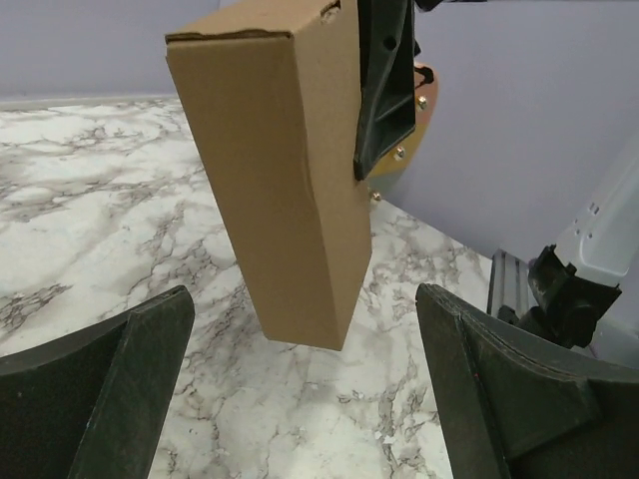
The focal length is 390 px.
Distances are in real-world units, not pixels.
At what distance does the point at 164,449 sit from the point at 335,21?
279mm

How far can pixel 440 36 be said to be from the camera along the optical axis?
2.214ft

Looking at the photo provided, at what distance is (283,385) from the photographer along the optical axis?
341 mm

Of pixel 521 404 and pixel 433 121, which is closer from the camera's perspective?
pixel 521 404

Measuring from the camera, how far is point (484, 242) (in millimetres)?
784

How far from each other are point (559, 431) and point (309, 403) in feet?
0.980

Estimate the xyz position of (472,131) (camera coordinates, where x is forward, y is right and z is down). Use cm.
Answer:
(71.0, 27.2, -20.7)

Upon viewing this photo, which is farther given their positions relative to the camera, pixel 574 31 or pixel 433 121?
pixel 433 121

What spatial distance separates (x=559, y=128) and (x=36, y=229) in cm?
74.6

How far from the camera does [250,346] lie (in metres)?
0.362

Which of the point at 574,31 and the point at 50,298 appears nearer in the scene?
the point at 50,298

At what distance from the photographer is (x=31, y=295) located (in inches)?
12.53

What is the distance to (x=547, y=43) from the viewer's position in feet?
1.991

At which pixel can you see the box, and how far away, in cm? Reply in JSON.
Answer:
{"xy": [291, 170], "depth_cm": 16.3}

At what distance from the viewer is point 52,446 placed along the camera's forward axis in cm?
7.1

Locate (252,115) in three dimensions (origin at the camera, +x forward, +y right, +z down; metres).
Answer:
(0.149, -0.027, -0.050)

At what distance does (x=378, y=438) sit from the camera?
0.334m
